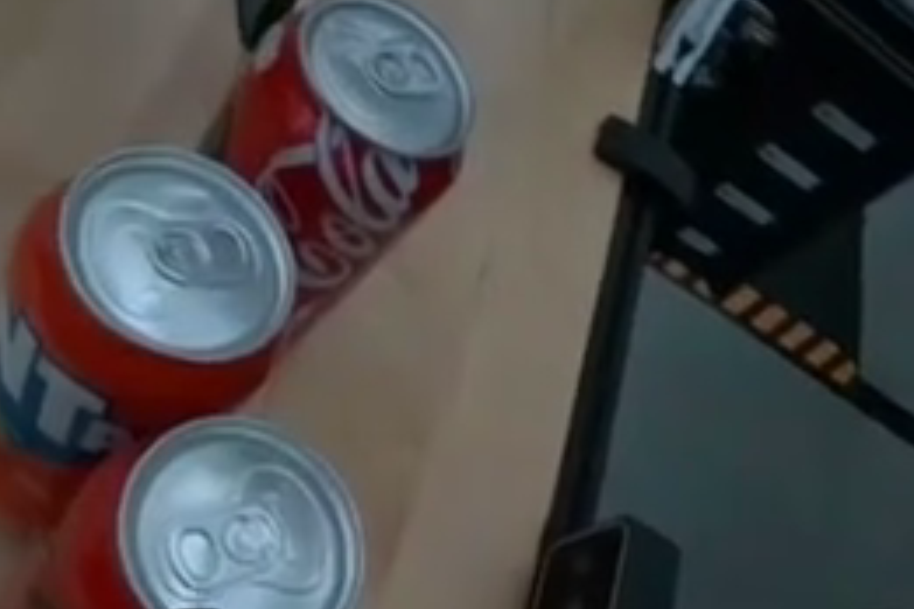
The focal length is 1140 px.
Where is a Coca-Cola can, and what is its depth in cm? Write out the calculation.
Pixel: (351, 99)
Edges: (249, 66), (407, 225)
Size in pixels = sqrt((407 - 249)**2 + (225 - 66)**2) = 224 px
Actual size ~ 5.9 cm
Depth = focal length * actual size / size in pixels = 1140 * 5.9 / 224 = 30.0 cm
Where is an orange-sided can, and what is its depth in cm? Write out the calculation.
Pixel: (211, 526)
Edges: (29, 563), (362, 563)
Size in pixels = 362 - 29 = 333 px
Actual size ~ 7.4 cm
Depth = focal length * actual size / size in pixels = 1140 * 7.4 / 333 = 25.3 cm
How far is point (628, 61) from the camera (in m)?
0.574
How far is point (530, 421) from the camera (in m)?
0.455
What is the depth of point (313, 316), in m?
0.368
